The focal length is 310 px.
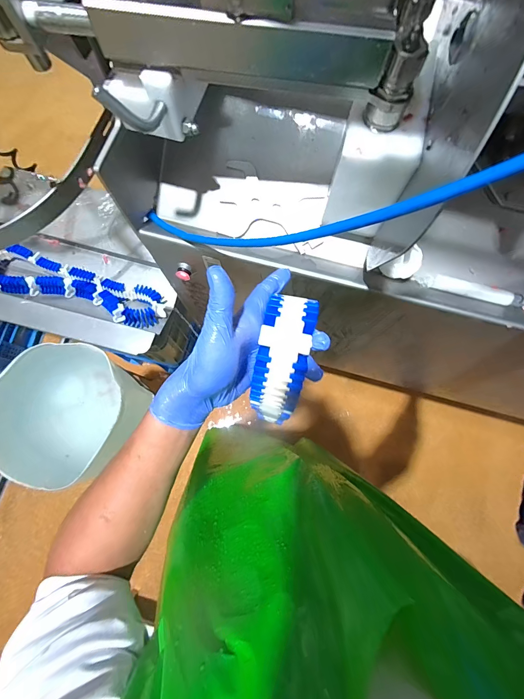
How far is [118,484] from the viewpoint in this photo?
280 mm

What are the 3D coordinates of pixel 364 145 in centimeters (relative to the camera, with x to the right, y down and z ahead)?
(13.0, -26.1, 37.5)

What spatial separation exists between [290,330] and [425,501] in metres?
1.55

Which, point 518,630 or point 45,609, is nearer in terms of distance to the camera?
point 518,630

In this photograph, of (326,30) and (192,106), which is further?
(192,106)

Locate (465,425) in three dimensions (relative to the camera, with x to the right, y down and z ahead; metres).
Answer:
(0.903, 0.333, 1.381)

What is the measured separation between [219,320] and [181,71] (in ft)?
1.12

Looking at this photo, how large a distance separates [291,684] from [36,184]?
1.27 meters

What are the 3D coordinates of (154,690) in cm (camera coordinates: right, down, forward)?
(-6.0, 18.9, 18.1)

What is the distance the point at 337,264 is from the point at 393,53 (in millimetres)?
296

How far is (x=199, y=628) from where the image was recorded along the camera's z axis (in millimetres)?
210

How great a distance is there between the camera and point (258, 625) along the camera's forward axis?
8.10 inches

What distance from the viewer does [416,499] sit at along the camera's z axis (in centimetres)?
145.4

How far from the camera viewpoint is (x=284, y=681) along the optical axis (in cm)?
17.4

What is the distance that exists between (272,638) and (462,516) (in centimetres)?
156.9

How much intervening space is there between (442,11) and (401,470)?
1.55m

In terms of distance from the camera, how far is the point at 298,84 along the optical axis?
1.151 feet

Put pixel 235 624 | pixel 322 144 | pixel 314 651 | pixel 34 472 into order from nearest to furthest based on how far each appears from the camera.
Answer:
pixel 314 651 < pixel 235 624 < pixel 322 144 < pixel 34 472

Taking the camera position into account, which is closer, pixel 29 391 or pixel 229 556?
pixel 229 556

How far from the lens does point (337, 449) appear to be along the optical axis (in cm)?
145.9

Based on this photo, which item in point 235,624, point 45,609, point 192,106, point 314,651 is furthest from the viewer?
point 192,106

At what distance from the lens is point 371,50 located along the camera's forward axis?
298 mm

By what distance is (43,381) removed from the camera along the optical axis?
779 mm
